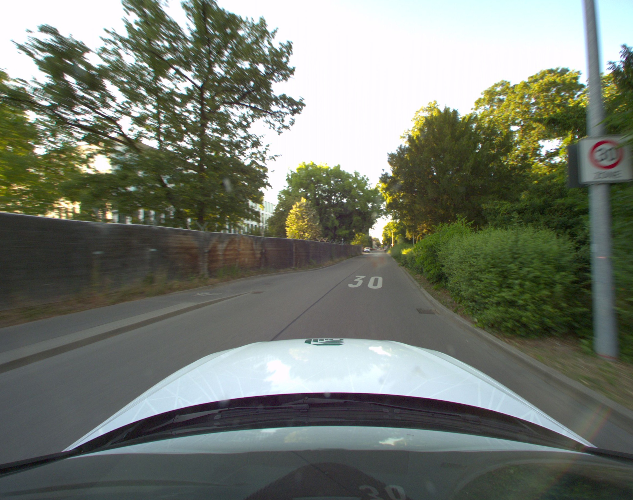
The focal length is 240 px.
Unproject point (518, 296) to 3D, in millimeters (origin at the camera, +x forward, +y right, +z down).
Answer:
(3873, 3237, 775)

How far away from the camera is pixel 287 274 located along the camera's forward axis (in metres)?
14.9

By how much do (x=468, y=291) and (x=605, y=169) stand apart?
9.01 ft

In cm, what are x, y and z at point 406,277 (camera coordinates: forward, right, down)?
(1266, 457, 154)

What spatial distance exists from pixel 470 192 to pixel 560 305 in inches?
486

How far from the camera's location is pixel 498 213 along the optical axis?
10.8 m

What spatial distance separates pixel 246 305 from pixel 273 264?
357 inches

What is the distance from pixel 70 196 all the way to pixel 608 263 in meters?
14.6

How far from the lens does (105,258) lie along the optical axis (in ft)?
22.7

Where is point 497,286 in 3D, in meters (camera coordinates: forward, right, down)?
(4.28, 3.20, 0.67)

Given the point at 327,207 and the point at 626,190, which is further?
the point at 327,207

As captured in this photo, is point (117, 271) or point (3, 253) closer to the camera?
point (3, 253)

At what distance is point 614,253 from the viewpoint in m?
3.51

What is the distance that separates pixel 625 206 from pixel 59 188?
41.7 ft

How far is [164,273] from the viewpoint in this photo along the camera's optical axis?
8.25 metres

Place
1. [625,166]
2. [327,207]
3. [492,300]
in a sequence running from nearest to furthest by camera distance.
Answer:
[625,166]
[492,300]
[327,207]

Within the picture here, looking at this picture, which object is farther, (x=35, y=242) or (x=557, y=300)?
(x=35, y=242)

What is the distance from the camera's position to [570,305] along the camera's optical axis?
398 cm

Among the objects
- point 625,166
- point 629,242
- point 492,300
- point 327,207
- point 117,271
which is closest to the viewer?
point 625,166

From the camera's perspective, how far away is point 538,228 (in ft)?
17.5

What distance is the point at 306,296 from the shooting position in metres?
7.59

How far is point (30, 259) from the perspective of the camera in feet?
17.8

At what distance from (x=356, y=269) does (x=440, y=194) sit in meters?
7.34
